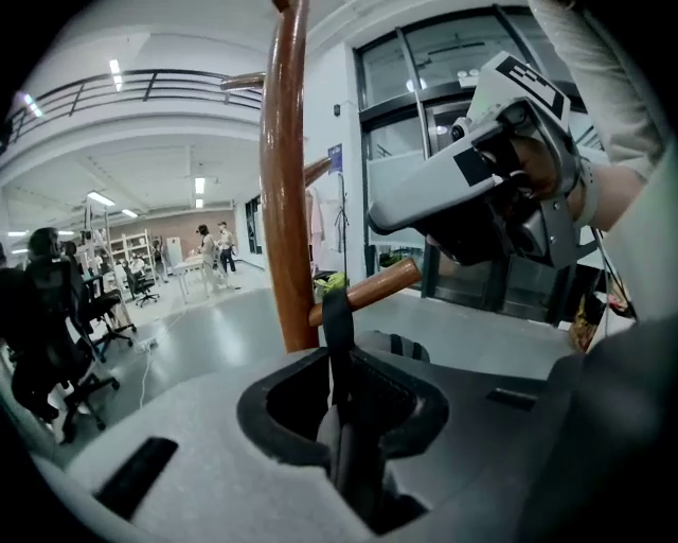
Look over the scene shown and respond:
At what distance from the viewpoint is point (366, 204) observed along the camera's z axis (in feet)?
6.84

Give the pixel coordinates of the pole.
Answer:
[284, 191]

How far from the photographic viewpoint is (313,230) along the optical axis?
167.5 centimetres

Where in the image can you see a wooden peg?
(371, 288)

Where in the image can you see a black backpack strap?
(337,329)

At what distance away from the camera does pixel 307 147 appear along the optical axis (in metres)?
2.13
